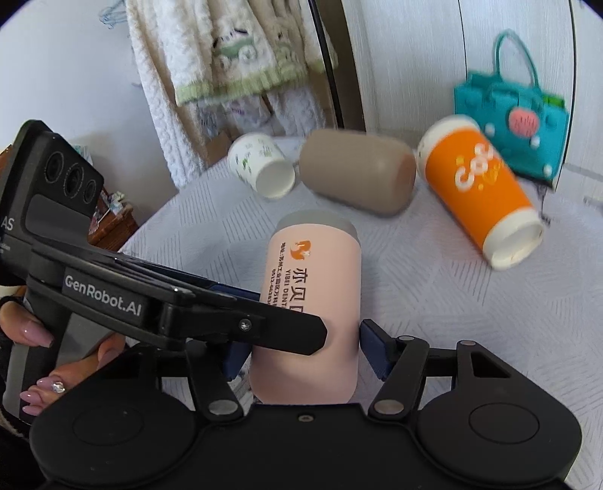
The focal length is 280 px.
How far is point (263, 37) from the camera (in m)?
0.535
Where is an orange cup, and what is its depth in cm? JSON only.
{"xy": [482, 196], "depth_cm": 18.8}
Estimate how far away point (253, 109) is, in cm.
113.3
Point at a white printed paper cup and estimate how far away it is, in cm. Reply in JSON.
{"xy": [264, 166], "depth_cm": 30.2}
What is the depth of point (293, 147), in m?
0.424
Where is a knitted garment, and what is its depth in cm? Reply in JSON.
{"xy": [211, 57], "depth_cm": 55.3}
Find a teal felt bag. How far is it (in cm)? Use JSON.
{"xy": [516, 124], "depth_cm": 43.1}
